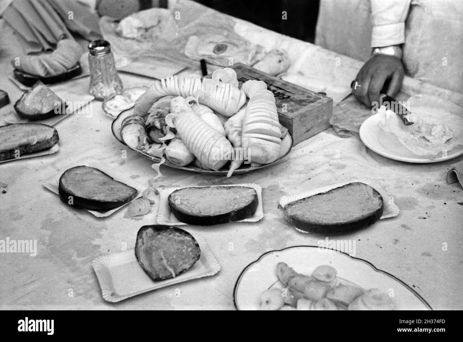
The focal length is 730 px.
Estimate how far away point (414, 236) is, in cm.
96.3
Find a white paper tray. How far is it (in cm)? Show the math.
Pixel: (137, 281)
Edges: (98, 280), (217, 262)
Size in pixels = sqrt((217 - 98)^2 + (280 - 262)^2) = 120 px
Actual size ≈ 15.1 cm
Depth = focal length * actual size / size in pixels = 730 * 15.1 / 120 = 91.9 cm
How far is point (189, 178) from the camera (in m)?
1.105
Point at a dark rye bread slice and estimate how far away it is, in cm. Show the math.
Pixel: (336, 209)
Edges: (286, 217), (383, 202)
Size in pixels = sqrt((383 - 286)^2 + (217 - 202)^2) = 98 px
Actual size ≈ 13.2 cm
Depth = focal length * actual size / size in pixels = 730 * 13.2 / 98 = 98.3 cm
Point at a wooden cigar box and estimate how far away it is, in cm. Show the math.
Pixel: (293, 104)
Edges: (236, 64), (328, 127)
Size in pixels = sqrt((328 - 236)^2 + (127 - 64)^2) = 112 px
Actual size ≈ 18.5 cm
Depth = focal length * actual size / size in pixels = 730 * 18.5 / 112 = 120.6 cm
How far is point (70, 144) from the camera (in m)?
1.216
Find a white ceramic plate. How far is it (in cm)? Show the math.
Pixel: (308, 263)
Edges: (243, 271), (430, 306)
Size in pixels = sqrt((430 - 243)^2 + (306 - 271)^2) = 190 px
Actual size ≈ 23.3 cm
Depth = focal length * actual size / size in pixels = 730 * 23.3 / 190 = 89.5 cm
